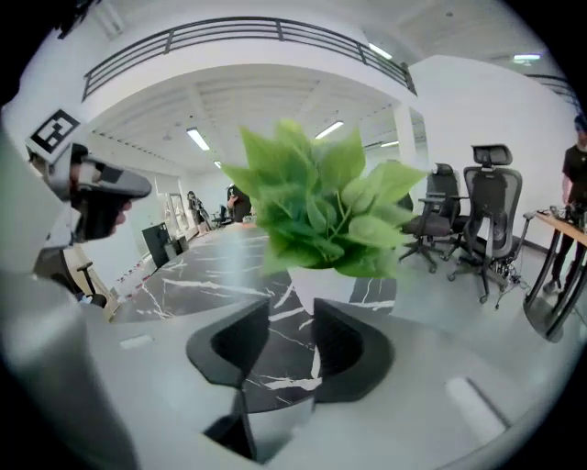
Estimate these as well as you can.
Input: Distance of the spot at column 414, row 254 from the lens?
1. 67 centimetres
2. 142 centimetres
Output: 2. 142 centimetres
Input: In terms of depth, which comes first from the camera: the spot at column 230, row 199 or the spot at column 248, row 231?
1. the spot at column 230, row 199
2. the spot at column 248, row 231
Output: 2. the spot at column 248, row 231
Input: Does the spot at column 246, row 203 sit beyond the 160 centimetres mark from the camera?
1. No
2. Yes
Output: 2. Yes
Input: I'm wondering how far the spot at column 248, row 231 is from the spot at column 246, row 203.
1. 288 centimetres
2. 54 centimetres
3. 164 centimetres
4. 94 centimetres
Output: 3. 164 centimetres
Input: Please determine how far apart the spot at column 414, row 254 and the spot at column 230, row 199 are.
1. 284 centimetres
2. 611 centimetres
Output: 1. 284 centimetres
